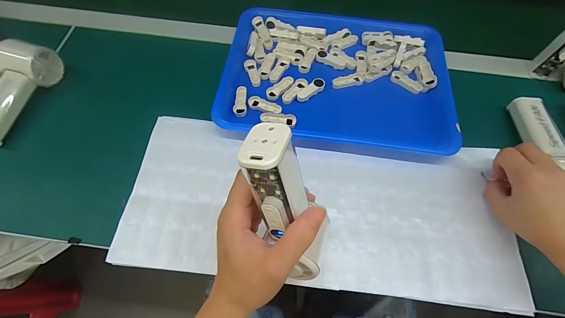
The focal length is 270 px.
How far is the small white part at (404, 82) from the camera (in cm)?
42.9
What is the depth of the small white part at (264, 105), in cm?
39.9
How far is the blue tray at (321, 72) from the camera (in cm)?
42.7
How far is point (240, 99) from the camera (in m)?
0.400
